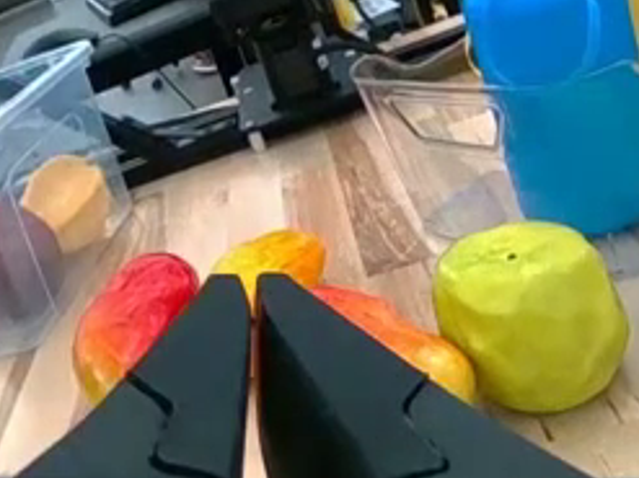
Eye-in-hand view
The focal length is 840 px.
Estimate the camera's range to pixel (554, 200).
44.1 centimetres.
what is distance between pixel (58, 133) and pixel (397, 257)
25.6 centimetres.
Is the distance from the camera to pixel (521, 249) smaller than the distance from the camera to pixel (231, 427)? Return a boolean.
False
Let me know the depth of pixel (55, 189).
57.3 centimetres.
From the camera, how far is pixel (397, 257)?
50.3 centimetres.
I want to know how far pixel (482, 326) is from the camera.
33.3 centimetres.
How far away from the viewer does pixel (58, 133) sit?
57.5 centimetres.
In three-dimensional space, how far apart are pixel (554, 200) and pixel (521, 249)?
10.5 centimetres.
